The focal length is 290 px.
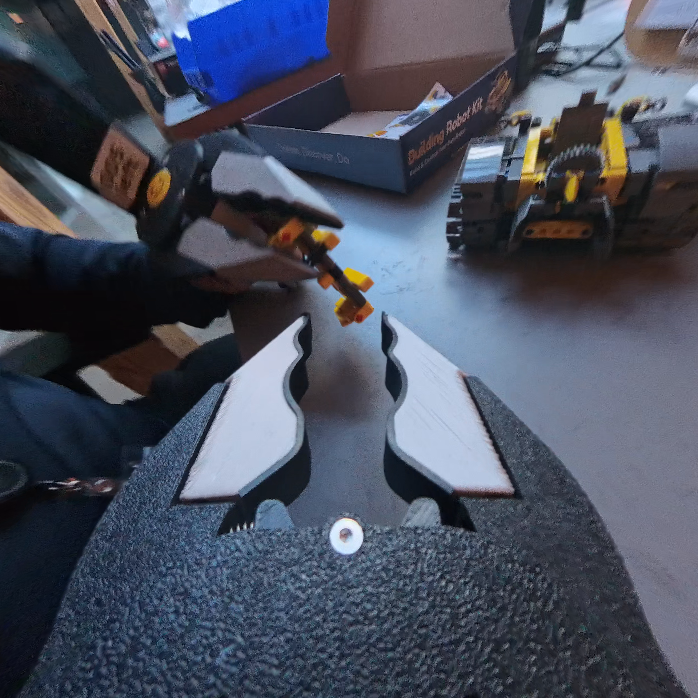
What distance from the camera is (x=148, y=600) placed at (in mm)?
44

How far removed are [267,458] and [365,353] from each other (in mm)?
155

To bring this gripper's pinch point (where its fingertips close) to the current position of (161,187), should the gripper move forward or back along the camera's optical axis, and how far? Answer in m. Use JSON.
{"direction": "forward", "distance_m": 0.041}

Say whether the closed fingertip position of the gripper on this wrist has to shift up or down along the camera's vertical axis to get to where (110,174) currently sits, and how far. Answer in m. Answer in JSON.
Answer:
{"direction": "up", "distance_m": 0.093}

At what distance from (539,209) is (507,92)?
0.987ft

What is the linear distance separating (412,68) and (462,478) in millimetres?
598

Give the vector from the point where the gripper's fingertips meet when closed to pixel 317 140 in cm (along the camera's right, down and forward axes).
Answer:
(-3.9, -24.7, 21.3)

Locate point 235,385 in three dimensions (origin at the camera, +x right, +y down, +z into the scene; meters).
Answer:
(-0.035, 0.012, 0.091)

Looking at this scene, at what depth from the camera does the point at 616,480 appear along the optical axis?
13.9 cm

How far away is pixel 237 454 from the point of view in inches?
2.76

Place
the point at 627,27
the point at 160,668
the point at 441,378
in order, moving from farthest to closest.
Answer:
the point at 627,27 > the point at 441,378 > the point at 160,668

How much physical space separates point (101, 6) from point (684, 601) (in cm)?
609.4

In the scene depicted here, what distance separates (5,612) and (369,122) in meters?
0.659

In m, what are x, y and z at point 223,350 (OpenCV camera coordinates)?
(-0.165, 0.002, 0.386)

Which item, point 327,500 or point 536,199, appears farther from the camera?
point 536,199

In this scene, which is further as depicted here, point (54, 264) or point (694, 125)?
point (54, 264)

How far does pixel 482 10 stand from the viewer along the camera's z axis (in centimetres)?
36.4

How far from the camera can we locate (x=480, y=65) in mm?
386

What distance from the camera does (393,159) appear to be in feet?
1.010

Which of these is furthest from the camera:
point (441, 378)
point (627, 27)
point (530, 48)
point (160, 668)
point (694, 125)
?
point (530, 48)

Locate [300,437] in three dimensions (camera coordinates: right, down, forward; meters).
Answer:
(-0.012, 0.022, 0.074)

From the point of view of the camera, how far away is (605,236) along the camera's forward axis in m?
0.183

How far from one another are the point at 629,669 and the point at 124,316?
40.9 cm

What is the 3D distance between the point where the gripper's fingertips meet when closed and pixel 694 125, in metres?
0.236

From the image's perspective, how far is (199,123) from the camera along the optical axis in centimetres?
54.3

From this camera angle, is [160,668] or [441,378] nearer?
[160,668]

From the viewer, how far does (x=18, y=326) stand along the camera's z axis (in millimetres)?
304
